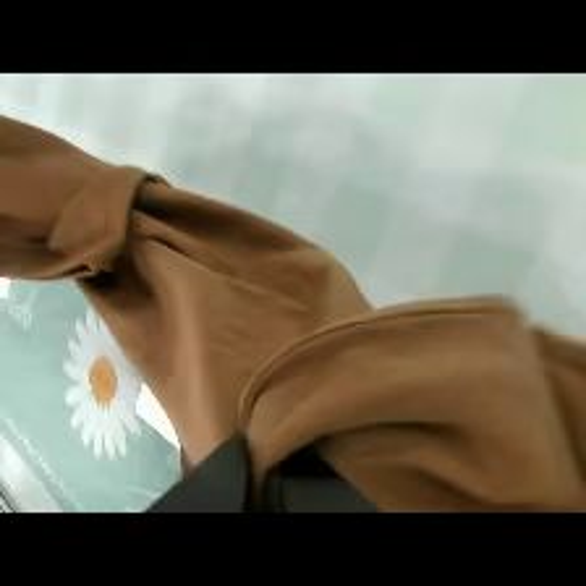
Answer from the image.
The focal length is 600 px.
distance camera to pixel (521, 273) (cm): 27.0
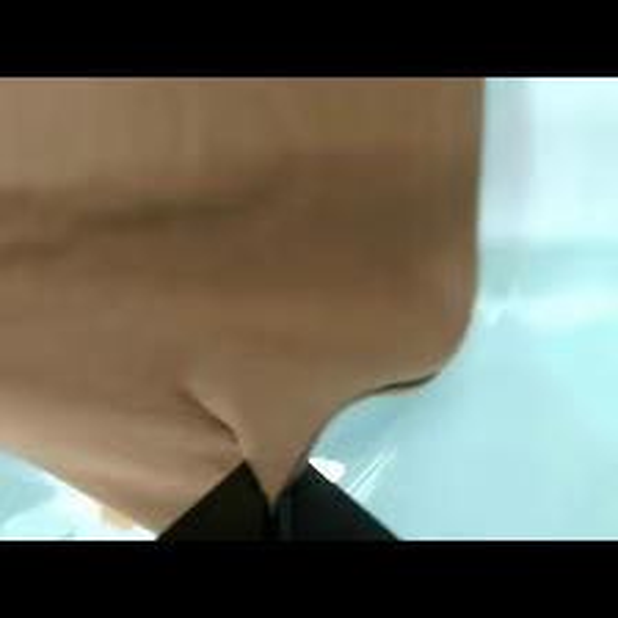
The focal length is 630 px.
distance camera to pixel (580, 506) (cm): 21.1
